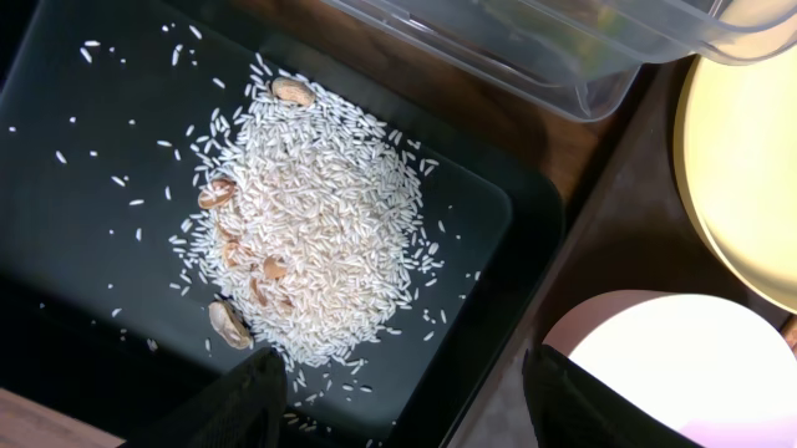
Query: For the gripper to line up with the black tray at pixel (95, 375), what vertical move in the gripper's own frame is needed? [metres] Return JSON. Positive means down.
Result: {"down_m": 0.078}
Query: If I wanted my jaws lined up with the yellow plate at pixel (735, 141), how far would I slide sideways? [metres] Return JSON. Use signs: + is right.
Result: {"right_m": 0.171}
Query: Quick one: is the container at pixel (561, 50) leftward of the tool tip? Return JSON.
Result: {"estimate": false}
Query: how far do I still have to push forward to be even with the black tray at pixel (95, 375)
[metres] Return JSON.
Result: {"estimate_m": 0.070}
Query: How far ahead of the fingertips is the container at pixel (561, 50), measured along the gripper's pointing direction? [metres] Return JSON.
Result: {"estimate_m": 0.126}
Query: How far left or right of the fingertips is the black tray at pixel (95, 375)? [metres] Return JSON. Positive means right.
Result: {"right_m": -0.147}
Query: How far forward of the tool tip is the yellow plate at pixel (735, 141), along the tool axis? [metres] Return JSON.
Result: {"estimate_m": 0.133}
